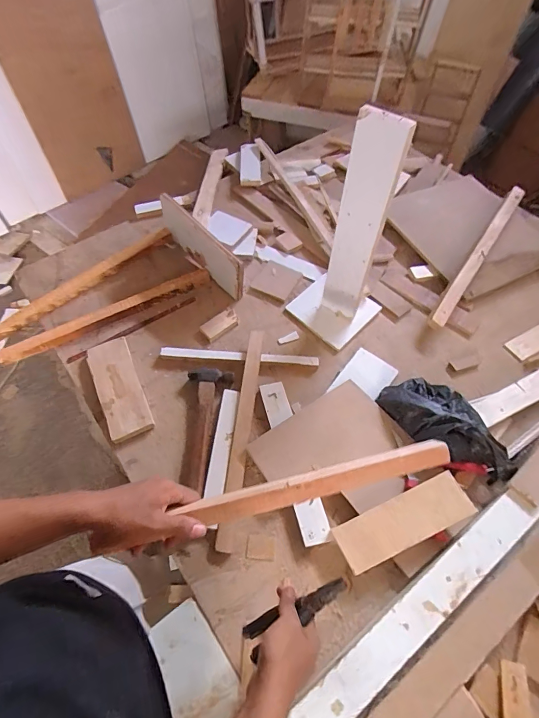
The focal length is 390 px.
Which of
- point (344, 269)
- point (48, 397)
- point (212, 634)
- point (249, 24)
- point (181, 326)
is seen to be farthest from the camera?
point (249, 24)

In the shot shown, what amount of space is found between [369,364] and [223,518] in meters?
0.47

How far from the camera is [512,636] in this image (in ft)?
1.87

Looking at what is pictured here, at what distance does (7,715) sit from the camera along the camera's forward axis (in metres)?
0.26

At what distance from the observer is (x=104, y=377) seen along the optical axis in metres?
0.76

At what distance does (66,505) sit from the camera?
0.41 metres

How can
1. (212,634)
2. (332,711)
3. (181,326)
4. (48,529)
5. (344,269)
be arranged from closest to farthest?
(48,529) < (332,711) < (212,634) < (344,269) < (181,326)

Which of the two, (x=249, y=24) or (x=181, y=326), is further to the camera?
(x=249, y=24)

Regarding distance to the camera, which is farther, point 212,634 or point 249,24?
point 249,24

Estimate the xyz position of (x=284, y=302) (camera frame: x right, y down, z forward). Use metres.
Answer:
(0.032, -0.130, 0.890)

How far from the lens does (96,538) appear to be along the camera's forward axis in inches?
17.28

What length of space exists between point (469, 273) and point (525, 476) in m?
0.46

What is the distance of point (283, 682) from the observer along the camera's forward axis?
15.88 inches

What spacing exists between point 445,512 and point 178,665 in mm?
451

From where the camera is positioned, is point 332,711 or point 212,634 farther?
point 212,634

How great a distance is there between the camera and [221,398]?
0.75 metres

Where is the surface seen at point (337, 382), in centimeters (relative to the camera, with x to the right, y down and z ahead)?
(13.2, 4.7, 77.9)

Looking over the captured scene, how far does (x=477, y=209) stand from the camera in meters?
1.05

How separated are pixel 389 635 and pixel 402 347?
1.719ft

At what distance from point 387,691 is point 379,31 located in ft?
7.02

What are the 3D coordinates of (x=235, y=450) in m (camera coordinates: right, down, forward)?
(-0.064, 0.164, 0.692)

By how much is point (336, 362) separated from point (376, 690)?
519mm

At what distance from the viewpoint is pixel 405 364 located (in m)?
0.84
